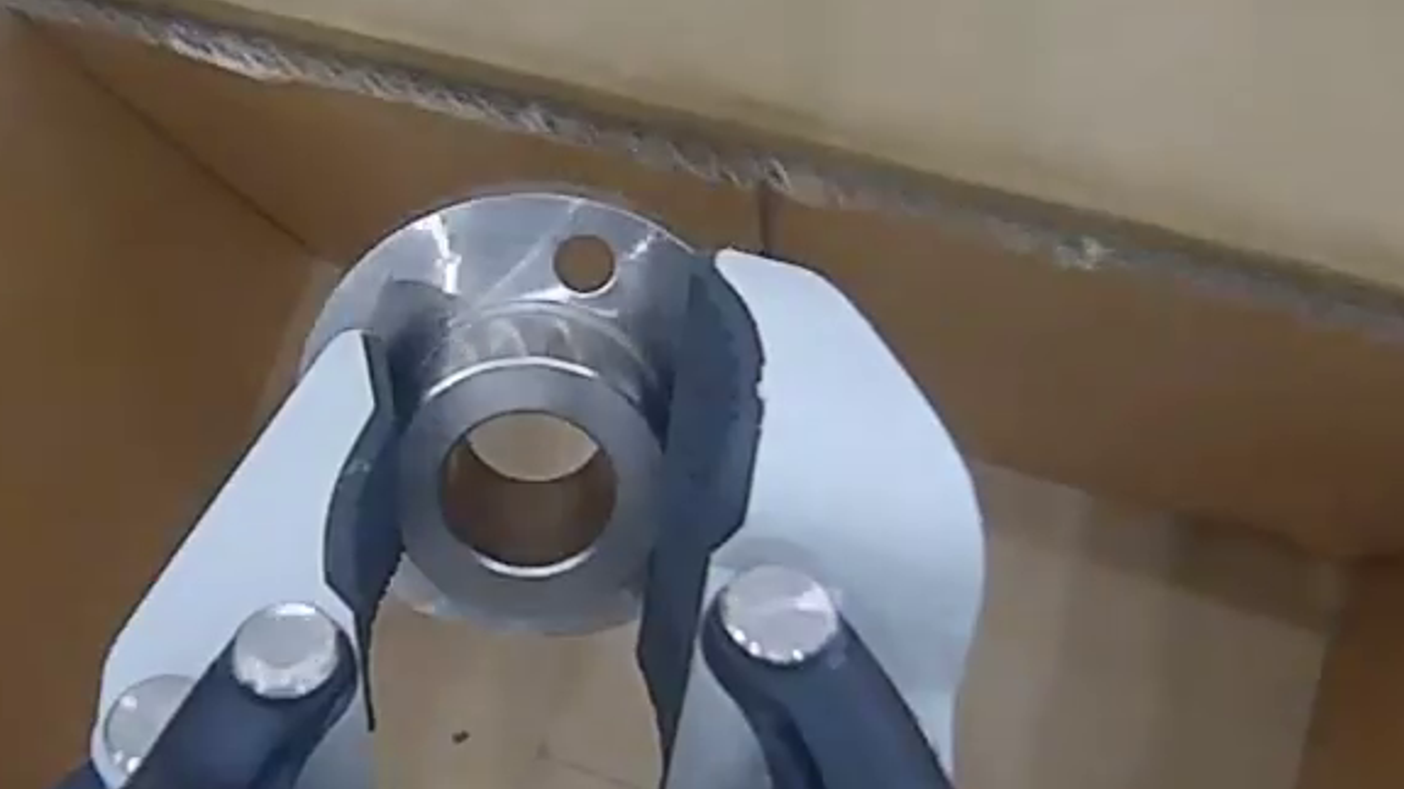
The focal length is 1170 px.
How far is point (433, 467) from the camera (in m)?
0.126
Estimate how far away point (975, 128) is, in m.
0.150
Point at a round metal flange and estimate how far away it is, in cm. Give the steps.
Location: (528, 321)
Edge pixels: (453, 614), (520, 191)
Size in pixels = √((520 − 453)² + (614 − 191)²) = 428 px
Physical size ≈ 4.9 cm
Distance = focal length × physical size ÷ size in pixels = 1170 × 4.9 ÷ 428 = 13.4 cm
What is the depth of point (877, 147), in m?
0.156
